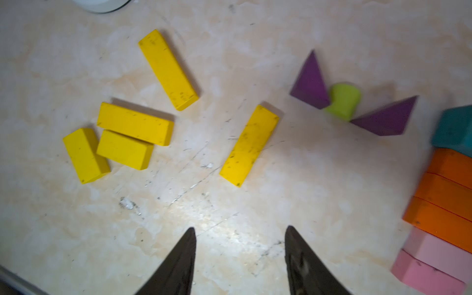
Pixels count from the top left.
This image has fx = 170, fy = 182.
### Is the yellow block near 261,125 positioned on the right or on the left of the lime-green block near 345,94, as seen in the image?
Left.

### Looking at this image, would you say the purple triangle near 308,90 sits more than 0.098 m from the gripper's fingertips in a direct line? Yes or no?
Yes.

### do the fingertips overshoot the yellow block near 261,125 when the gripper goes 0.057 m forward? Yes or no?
No.

